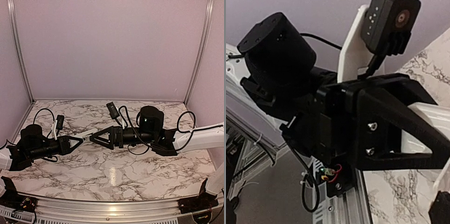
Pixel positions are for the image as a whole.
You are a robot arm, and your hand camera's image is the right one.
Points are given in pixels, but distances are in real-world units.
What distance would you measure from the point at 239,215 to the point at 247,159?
11.41 inches

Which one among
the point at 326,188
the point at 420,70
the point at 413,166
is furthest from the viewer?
the point at 420,70

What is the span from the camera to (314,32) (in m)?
0.614

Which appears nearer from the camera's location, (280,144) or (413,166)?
(413,166)

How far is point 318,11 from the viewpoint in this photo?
585 mm

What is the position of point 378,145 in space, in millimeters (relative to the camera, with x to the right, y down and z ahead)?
(31, 25, 189)

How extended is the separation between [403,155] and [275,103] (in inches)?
6.72

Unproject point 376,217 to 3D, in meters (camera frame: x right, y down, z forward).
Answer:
(0.062, 0.171, 0.380)

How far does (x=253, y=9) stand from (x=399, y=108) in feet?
1.751

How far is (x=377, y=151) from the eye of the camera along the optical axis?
19.1 centimetres

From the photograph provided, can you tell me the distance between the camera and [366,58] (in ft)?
0.659

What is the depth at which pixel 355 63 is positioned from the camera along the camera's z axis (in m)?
0.202

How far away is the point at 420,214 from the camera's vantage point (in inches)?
12.98

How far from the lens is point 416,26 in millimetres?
624

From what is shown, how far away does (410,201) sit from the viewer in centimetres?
35.5

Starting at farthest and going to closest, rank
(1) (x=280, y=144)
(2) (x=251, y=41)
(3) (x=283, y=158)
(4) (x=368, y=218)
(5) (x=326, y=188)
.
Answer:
(1) (x=280, y=144), (3) (x=283, y=158), (5) (x=326, y=188), (4) (x=368, y=218), (2) (x=251, y=41)

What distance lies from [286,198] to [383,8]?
536mm

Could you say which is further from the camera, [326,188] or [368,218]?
[326,188]

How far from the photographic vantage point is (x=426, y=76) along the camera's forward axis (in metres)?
0.509

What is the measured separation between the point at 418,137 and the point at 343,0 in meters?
0.506

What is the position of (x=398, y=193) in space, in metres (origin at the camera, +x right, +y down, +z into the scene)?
(0.096, 0.132, 0.382)

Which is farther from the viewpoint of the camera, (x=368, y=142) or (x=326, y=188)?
(x=326, y=188)

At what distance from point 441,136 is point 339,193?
350 millimetres
